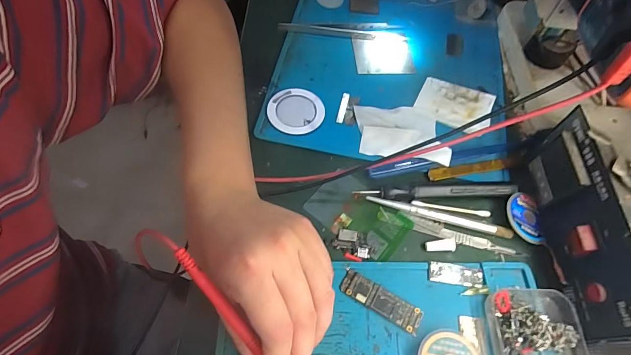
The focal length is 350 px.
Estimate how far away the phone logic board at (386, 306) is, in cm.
26.9
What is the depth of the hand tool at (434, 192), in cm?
31.2
